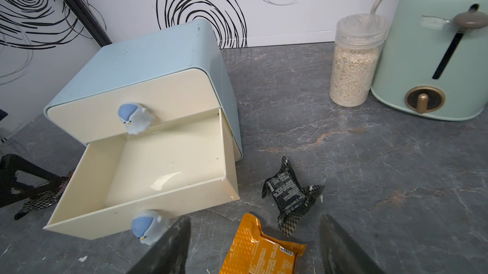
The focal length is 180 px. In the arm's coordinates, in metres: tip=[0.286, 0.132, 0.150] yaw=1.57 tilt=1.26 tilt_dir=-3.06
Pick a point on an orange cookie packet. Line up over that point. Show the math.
Orange cookie packet: at (260, 257)
Where the gripper would land: (286, 265)
Error right in the image ≈ -0.027 m
Error up in the image ≈ 0.007 m
Image right, in the arm's axes = (cos(yaw), sin(yaw)) = (cos(1.57), sin(1.57)) = (0.001, 1.000)
Image up, in the arm's axes = (-sin(yaw), cos(yaw)) = (-1.000, 0.001)
Move = error right × image right + error up × image up = -0.027 × (0.001, 1.000) + 0.007 × (-1.000, 0.001) = (-0.007, -0.027) m
Goal = tip + move = (0.286, 0.132) + (-0.007, -0.027) = (0.279, 0.105) m
Length of the move = √((-0.007)² + (-0.027)²) = 0.028 m
Lined up before moving (within 0.02 m)? 0.028 ≥ 0.02, so no
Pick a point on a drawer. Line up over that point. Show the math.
Drawer: at (167, 169)
Where the gripper would land: (286, 265)
Error right in the image ≈ -0.135 m
Error up in the image ≈ 0.088 m
Image right, in the arm's axes = (cos(yaw), sin(yaw)) = (cos(1.57), sin(1.57)) = (0.001, 1.000)
Image up, in the arm's axes = (-sin(yaw), cos(yaw)) = (-1.000, 0.001)
Move = error right × image right + error up × image up = -0.135 × (0.001, 1.000) + 0.088 × (-1.000, 0.001) = (-0.088, -0.135) m
Goal = tip + move = (0.286, 0.132) + (-0.088, -0.135) = (0.198, -0.003) m
Length of the move = √((-0.088)² + (-0.135)²) = 0.161 m
Lined up before moving (within 0.02 m)? 0.161 ≥ 0.02, so no
